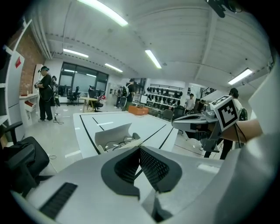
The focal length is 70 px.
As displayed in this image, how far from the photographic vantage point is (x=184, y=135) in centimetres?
234.1

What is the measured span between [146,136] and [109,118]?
0.30 m

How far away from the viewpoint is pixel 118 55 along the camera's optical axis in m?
2.54

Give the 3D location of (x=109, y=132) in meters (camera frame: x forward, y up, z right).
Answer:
(0.218, -0.070, -0.107)

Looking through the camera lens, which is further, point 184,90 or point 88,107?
point 184,90

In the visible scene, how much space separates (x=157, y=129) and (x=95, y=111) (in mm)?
2934

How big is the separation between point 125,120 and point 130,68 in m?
4.65

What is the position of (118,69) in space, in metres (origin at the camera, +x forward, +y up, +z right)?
(3.485, 2.620, -1.261)

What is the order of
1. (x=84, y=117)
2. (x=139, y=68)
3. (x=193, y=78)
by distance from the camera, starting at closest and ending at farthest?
(x=84, y=117)
(x=193, y=78)
(x=139, y=68)

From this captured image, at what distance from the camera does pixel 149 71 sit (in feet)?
12.49

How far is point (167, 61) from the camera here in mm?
2340

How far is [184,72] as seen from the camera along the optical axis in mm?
2731

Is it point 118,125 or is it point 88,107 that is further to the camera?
point 88,107

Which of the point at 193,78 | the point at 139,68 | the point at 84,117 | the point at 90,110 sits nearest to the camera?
the point at 84,117

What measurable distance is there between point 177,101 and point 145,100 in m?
1.58

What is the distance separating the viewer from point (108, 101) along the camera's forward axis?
4878 mm

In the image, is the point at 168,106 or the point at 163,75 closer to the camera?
the point at 168,106

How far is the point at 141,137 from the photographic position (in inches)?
12.90

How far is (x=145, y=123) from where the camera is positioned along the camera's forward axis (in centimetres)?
53.9

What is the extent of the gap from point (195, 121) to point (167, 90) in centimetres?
350.4

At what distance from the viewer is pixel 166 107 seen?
130.37 inches

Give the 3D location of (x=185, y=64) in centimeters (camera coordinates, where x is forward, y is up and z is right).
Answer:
(205.4, 201.6, 188.3)

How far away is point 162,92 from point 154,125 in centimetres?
325.1
